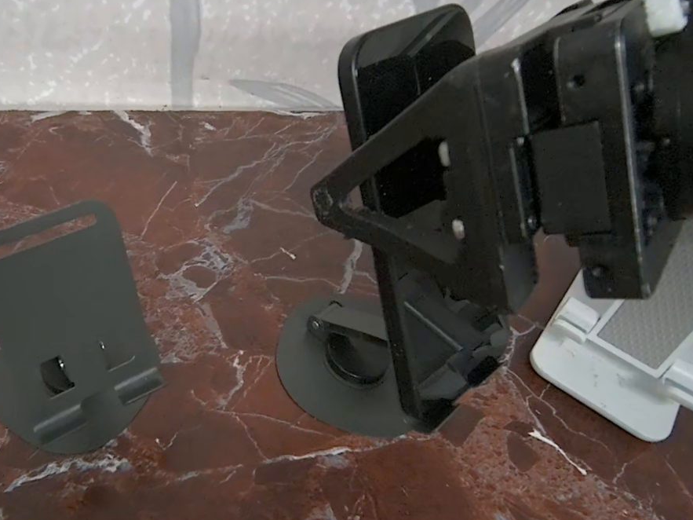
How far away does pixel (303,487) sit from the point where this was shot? Maybe 238 mm.
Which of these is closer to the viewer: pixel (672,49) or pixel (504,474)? Pixel (672,49), by the look of it.
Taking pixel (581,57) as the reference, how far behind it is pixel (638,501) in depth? 139 mm, approximately.
